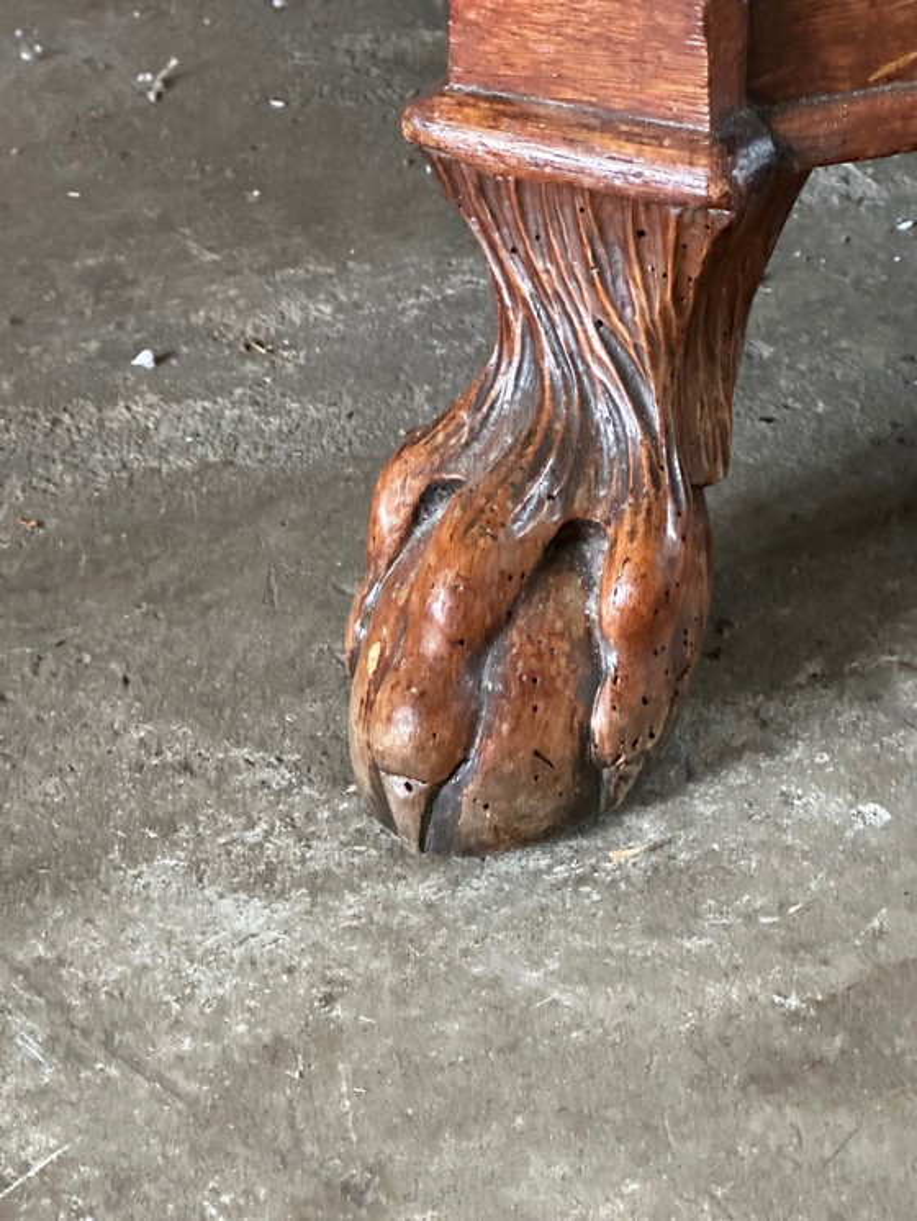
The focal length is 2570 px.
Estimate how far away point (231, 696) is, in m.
0.645
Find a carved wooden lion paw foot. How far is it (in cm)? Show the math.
Pixel: (551, 522)
Opposite edges: (452, 851), (644, 203)
Size in the image = √((644 - 452)² + (851 - 203)²) = 676 px
Physical size ≈ 15.0 cm
Depth = focal length · physical size / size in the image = 2570 · 15.0 / 676 = 57.0 cm
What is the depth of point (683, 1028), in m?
0.549
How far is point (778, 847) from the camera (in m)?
0.593
